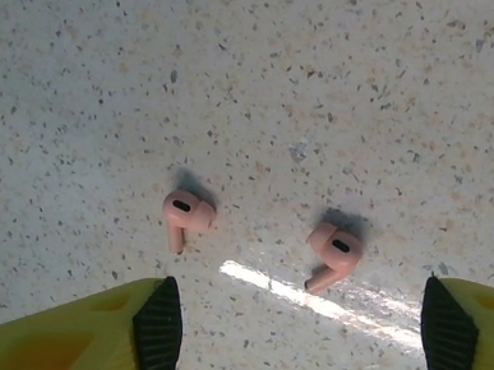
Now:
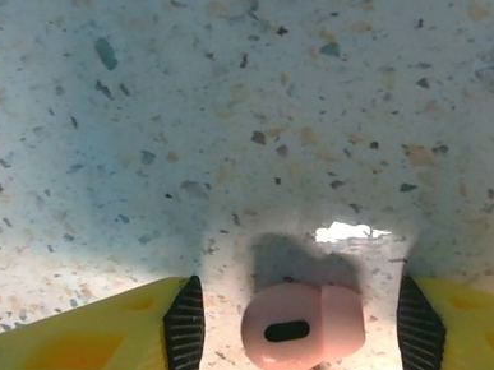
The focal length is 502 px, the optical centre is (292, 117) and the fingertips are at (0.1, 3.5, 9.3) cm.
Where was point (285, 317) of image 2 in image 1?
[183, 200]
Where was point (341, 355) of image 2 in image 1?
[196, 228]
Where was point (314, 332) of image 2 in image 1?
[191, 212]
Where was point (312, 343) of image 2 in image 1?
[187, 216]
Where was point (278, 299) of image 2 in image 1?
[184, 194]
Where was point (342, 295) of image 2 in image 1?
[208, 208]
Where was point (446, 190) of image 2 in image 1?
[263, 185]
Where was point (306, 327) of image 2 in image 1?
[189, 208]
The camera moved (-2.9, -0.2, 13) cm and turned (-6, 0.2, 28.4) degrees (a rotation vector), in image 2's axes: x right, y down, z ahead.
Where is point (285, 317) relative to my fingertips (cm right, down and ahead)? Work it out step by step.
In image 1: (183, 200)
Lens distortion: small
With the camera's turn undone = (183, 200) rotated by (6, -0.2, -28.4) degrees = (222, 190)
Disparity in y = 190 - 317 = -127 px
Pixels from centre = 190 - 117 = 73 px
Depth = (focal length * move down - pixels from centre * move ahead) / disparity = (502 * (-0.2) - 73 * 13) / (-127) = (-100.4 - 949) / (-127) = -1049.4 / (-127) = 8.3 cm
Right of the camera = (x - centre x) * depth / focal length = (285 - 292) * 8.3 / 502 = -0.1 cm
Down from the camera = (y - centre y) * depth / focal length = (317 - 117) * 8.3 / 502 = 3.3 cm
Offset = (right, down, depth) - fingertips = (-0.1, 3.3, 8.3) - (0.1, 3.5, 9.3) = (-0.2, -0.2, -1.0) cm
Is that point where the fingertips would close? yes
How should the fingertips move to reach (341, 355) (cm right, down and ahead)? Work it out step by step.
In image 1: (196, 228)
Lens distortion: small
With the camera's turn undone = (196, 228) rotated by (6, -0.2, -28.4) degrees = (247, 208)
Disparity in y = 208 - 355 = -147 px
Pixels from centre = 208 - 117 = 91 px
Depth = (focal length * move down - pixels from centre * move ahead) / disparity = (502 * (-0.2) - 91 * 13) / (-147) = (-100.4 - 1183) / (-147) = -1283.4 / (-147) = 8.7 cm
Right of the camera = (x - centre x) * depth / focal length = (341 - 292) * 8.7 / 502 = 0.8 cm
Down from the camera = (y - centre y) * depth / focal length = (355 - 117) * 8.7 / 502 = 4.1 cm
Offset = (right, down, depth) - fingertips = (0.8, 4.1, 8.7) - (0.1, 3.5, 9.3) = (0.7, 0.6, -0.6) cm
Is that point where the fingertips would close? yes
